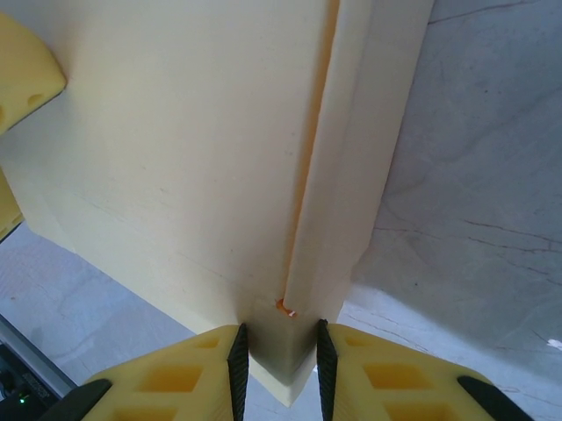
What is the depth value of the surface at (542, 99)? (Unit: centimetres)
7.2 centimetres
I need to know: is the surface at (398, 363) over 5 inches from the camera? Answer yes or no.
no
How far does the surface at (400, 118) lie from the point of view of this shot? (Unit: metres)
0.088 metres
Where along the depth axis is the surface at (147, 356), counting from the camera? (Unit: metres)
0.070 metres
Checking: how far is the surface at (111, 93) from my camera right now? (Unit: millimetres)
94 millimetres
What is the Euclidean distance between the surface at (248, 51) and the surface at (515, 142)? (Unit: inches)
2.4 inches
